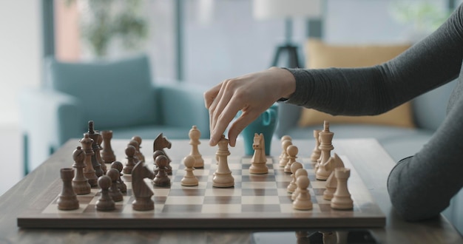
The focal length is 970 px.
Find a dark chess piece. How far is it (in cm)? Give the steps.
Pixel: (95, 149)
Edges: (91, 120), (98, 176)
Size in pixels = √((98 − 91)² + (176 − 120)²) = 56 px
Actual size ≈ 9.6 cm
Distance = focal length × actual size ÷ size in pixels = 970 × 9.6 ÷ 56 = 166.3 cm
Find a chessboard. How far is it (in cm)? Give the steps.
Pixel: (215, 201)
Edges: (17, 219), (372, 198)
Size in pixels = √((372 − 17)² + (219 − 198)²) = 356 px
Actual size ≈ 52.0 cm
Distance = focal length × actual size ÷ size in pixels = 970 × 52.0 ÷ 356 = 141.7 cm
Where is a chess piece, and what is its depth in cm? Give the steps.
Pixel: (325, 152)
Edges: (322, 180), (327, 121)
Size in pixels = √((327 − 322)² + (180 − 121)²) = 59 px
Actual size ≈ 10.0 cm
Distance = focal length × actual size ÷ size in pixels = 970 × 10.0 ÷ 59 = 164.4 cm
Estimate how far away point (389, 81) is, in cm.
177.5
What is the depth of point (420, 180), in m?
1.390
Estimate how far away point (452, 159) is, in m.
1.363
